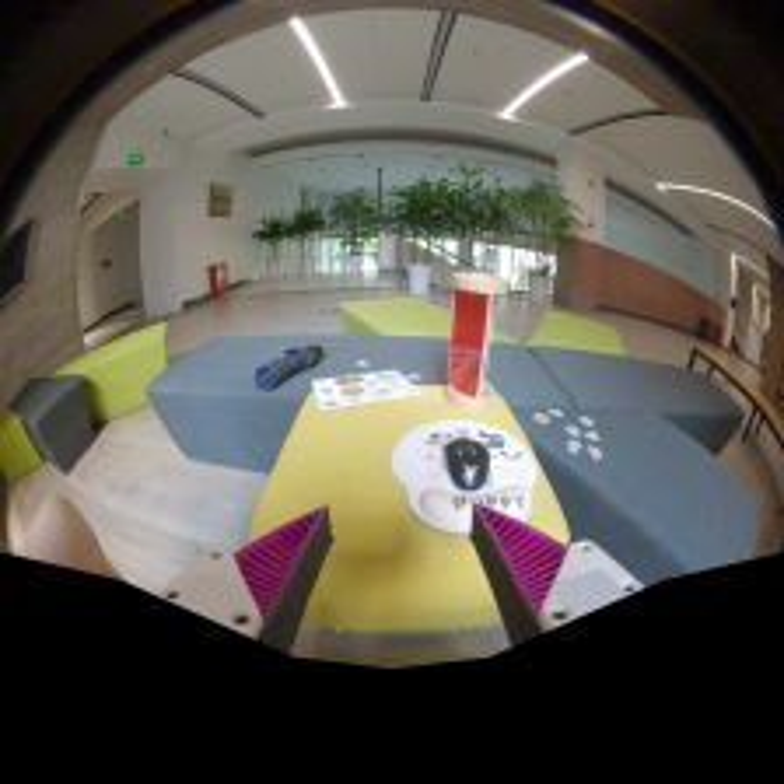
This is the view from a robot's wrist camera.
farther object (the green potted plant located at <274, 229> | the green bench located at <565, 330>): the green potted plant
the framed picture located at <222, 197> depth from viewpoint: 419.0 centimetres
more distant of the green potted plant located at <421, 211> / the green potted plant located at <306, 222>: the green potted plant located at <306, 222>
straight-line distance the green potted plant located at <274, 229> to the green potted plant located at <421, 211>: 363.3 centimetres
